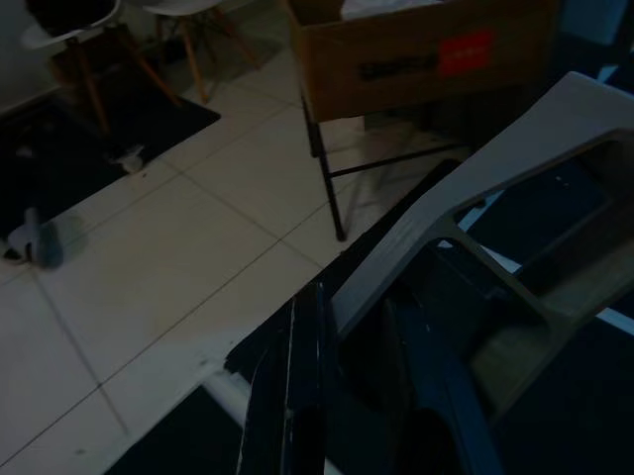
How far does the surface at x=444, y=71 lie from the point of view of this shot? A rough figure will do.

0.73m.

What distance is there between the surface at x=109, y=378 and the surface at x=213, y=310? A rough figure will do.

0.27m.

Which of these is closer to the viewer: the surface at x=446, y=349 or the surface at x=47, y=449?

The surface at x=446, y=349.

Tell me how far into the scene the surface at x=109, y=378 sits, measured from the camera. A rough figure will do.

0.92m.

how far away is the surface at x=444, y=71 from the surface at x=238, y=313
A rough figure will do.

0.69m.

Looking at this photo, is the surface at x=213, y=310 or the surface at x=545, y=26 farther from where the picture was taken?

The surface at x=213, y=310.

